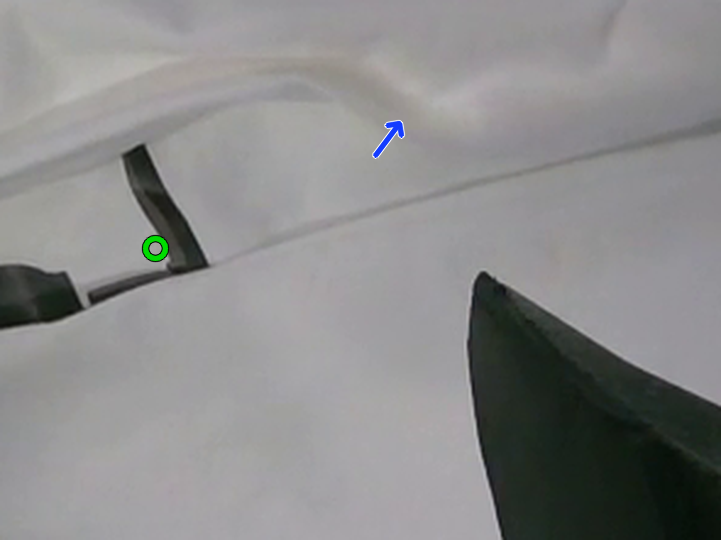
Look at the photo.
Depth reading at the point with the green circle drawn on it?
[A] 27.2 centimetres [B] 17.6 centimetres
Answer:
[A]
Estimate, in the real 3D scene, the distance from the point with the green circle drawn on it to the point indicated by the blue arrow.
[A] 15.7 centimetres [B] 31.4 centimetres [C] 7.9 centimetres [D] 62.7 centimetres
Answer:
[C]
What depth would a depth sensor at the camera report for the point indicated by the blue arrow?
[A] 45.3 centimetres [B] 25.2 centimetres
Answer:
[B]
